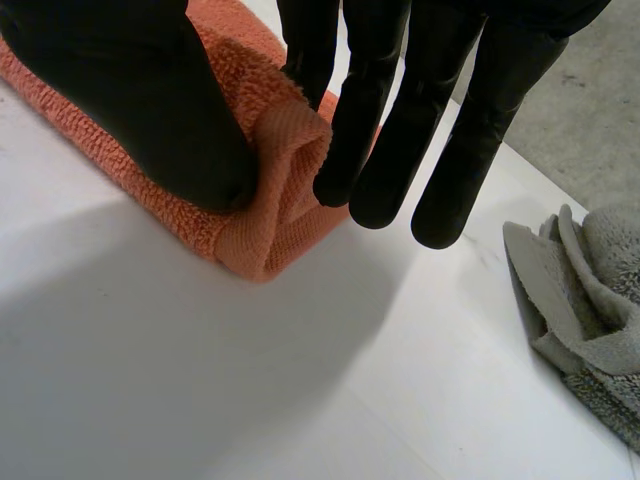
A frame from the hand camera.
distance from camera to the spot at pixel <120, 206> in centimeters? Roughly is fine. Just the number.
12

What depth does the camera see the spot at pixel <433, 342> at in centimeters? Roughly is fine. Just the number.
16

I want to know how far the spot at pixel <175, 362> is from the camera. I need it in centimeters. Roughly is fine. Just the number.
10

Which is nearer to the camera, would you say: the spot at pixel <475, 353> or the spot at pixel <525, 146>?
spot at pixel <475, 353>

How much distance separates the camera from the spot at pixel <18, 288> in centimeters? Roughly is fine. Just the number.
9

